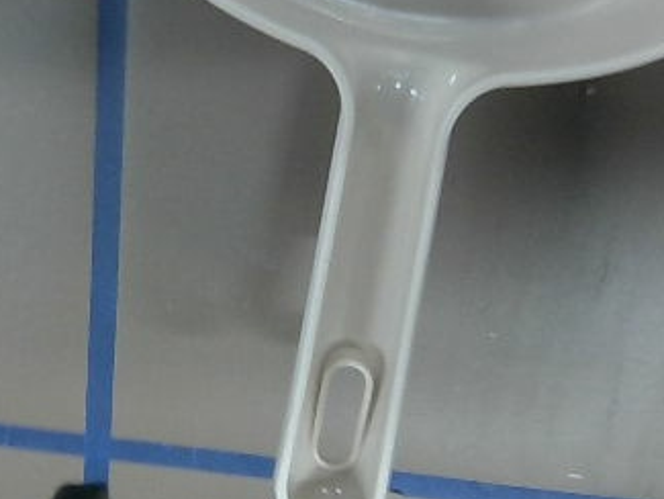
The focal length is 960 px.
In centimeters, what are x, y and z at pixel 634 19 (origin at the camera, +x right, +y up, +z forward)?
(9.5, 7.2, 30.2)

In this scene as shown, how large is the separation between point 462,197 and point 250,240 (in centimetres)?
7.4

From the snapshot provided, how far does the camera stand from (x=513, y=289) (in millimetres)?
332

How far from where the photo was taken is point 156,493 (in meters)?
0.357

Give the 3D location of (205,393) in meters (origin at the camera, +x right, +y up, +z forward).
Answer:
(-0.046, -0.052, 0.346)

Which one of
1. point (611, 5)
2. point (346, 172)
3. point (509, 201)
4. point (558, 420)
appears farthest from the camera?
point (558, 420)

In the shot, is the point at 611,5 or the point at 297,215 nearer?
the point at 611,5

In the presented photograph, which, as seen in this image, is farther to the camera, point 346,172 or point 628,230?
point 628,230

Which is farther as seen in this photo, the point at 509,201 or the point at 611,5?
the point at 509,201

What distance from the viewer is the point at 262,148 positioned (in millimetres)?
321

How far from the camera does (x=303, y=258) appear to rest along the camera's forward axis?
331 millimetres

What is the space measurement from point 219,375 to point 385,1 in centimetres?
14.2

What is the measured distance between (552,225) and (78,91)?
6.51 inches

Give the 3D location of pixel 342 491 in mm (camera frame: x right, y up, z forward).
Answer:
(3, -66, 258)

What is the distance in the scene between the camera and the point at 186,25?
31.1 centimetres

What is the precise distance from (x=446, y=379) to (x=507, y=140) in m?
0.088

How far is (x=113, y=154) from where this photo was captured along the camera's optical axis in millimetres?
323

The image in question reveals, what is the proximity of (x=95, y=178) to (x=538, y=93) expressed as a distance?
15.1cm

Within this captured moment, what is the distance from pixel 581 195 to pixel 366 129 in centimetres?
9.3

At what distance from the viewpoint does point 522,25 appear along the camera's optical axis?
0.305 metres

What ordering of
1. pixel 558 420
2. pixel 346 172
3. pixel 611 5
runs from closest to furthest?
pixel 346 172 < pixel 611 5 < pixel 558 420

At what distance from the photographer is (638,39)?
29.8cm

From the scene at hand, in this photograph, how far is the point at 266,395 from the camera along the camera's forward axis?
34.5 centimetres
